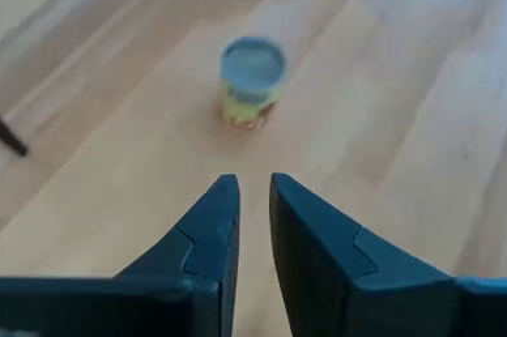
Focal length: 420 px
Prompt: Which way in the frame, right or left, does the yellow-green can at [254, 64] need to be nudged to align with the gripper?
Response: Left.

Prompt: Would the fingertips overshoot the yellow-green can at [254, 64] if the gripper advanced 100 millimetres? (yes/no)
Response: No.

